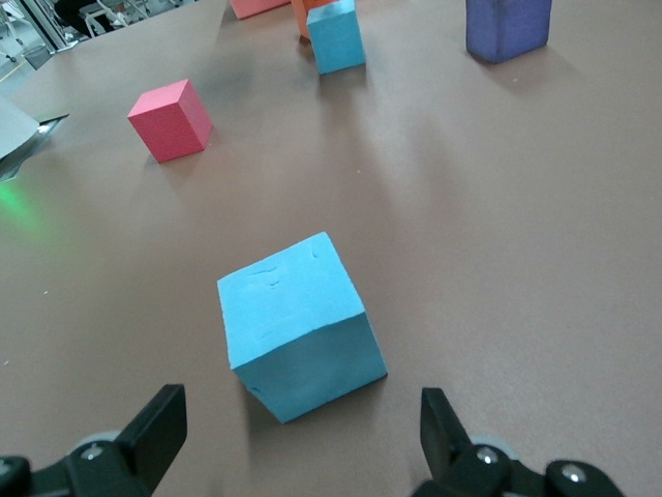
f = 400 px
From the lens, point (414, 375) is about 21 centimeters away.
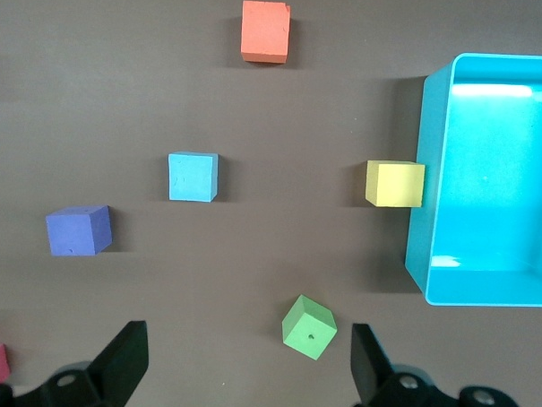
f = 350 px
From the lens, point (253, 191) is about 54 centimeters away.
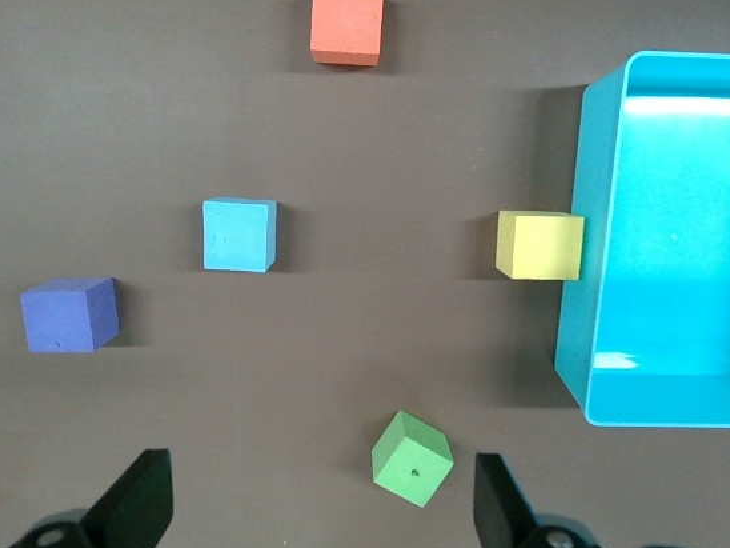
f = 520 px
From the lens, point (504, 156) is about 52 centimeters away.
